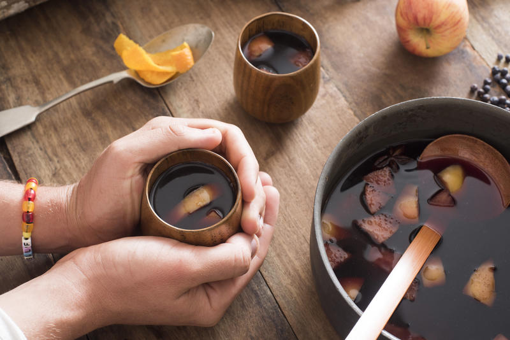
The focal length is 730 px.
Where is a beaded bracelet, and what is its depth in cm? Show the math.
Location: (28, 216)
Edge pixels: (26, 259), (30, 177)
Apparent size = sqrt((30 - 26)^2 + (259 - 177)^2) = 82 px
Physical size: about 6.7 cm
Distance from the camera = focal length * physical size / apparent size = 730 * 6.7 / 82 = 59.6 cm
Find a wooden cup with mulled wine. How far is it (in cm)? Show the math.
Location: (192, 198)
Edge pixels: (143, 200), (240, 196)
Apparent size = sqrt((240 - 143)^2 + (200 - 196)^2) = 97 px
Physical size: about 7.3 cm
Distance from the camera = focal length * physical size / apparent size = 730 * 7.3 / 97 = 54.9 cm
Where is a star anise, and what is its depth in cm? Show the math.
Location: (393, 158)
Edge pixels: (373, 165), (410, 157)
Apparent size = sqrt((410 - 373)^2 + (165 - 157)^2) = 38 px
Physical size: about 3.1 cm
Distance from the camera = focal length * physical size / apparent size = 730 * 3.1 / 38 = 59.6 cm
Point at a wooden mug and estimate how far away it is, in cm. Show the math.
Location: (273, 86)
Edge pixels: (273, 121), (281, 12)
Apparent size = sqrt((281 - 273)^2 + (121 - 12)^2) = 109 px
Physical size: about 9.7 cm
Distance from the camera = focal length * physical size / apparent size = 730 * 9.7 / 109 = 65.0 cm
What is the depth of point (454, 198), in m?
0.578
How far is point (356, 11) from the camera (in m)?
0.747
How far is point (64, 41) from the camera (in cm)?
72.4
